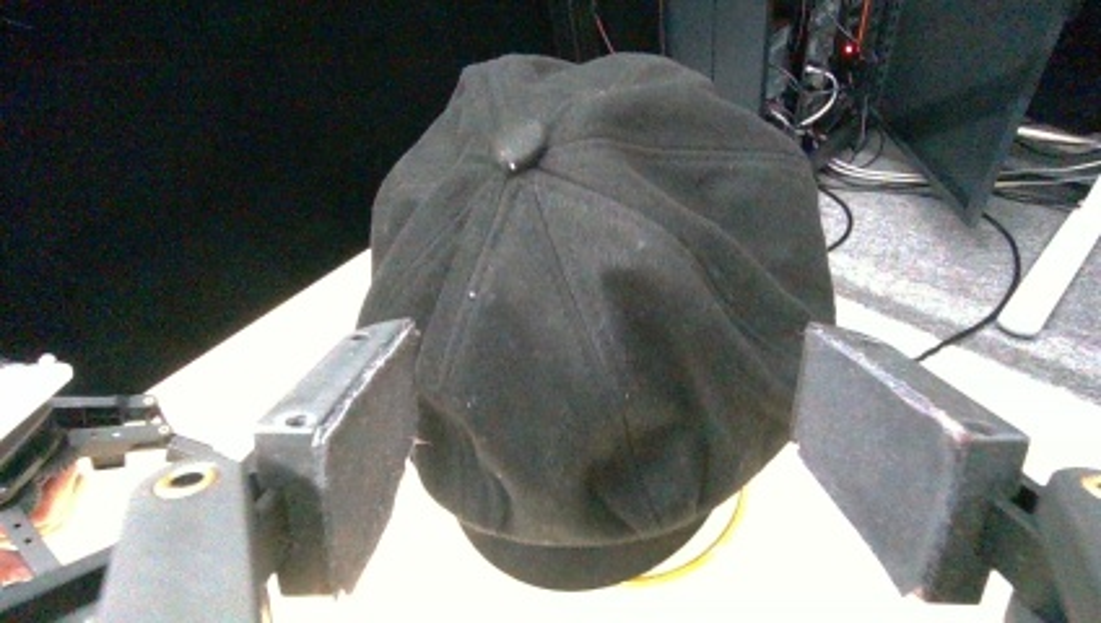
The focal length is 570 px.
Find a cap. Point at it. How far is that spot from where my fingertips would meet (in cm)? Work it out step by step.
Where the fingertips would meet: pixel (594, 344), depth ≈ 11.2 cm
Cap: pixel (598, 312), depth ≈ 18.1 cm
Forward = object depth − fingertip depth = 18.1 − 11.2 = 6.9 cm
Right of the fingertips ≈ 0.7 cm
Down from the fingertips ≈ -0.6 cm
Distance = √(forward² + right² + down²) = √(6.9² + 0.7² + (-0.6)²) = 7.0 cm
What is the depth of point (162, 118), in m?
0.959
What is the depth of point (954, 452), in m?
0.065
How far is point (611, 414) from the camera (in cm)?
18.9
